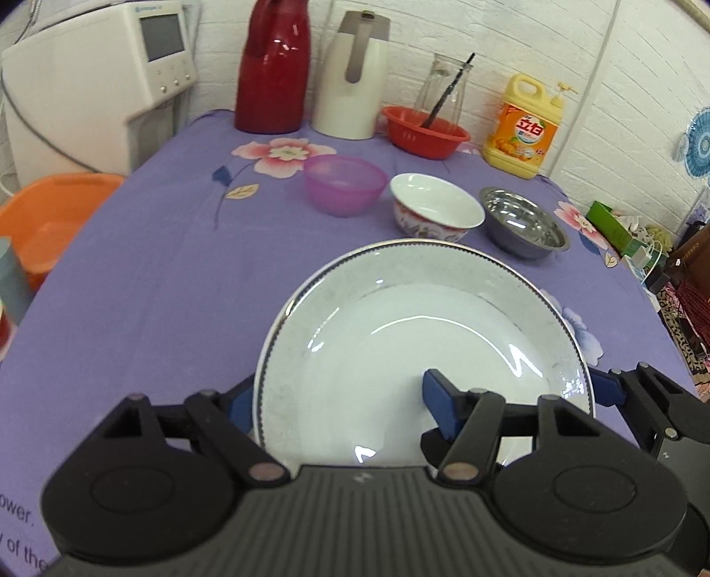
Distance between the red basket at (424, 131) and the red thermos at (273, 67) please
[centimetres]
From the red basket at (424, 131) to the red thermos at (273, 67) it is 29 cm.
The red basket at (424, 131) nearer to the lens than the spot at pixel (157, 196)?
no
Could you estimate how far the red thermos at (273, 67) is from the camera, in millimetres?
The distance between the lens and the red thermos at (273, 67) is 455 mm.
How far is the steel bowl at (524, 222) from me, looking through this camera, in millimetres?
The depth of the steel bowl at (524, 222) is 434 mm.
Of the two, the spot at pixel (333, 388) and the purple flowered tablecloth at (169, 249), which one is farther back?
Of the spot at pixel (333, 388) and the purple flowered tablecloth at (169, 249), the one farther from the camera is the purple flowered tablecloth at (169, 249).
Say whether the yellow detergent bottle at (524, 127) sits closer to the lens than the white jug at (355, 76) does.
no
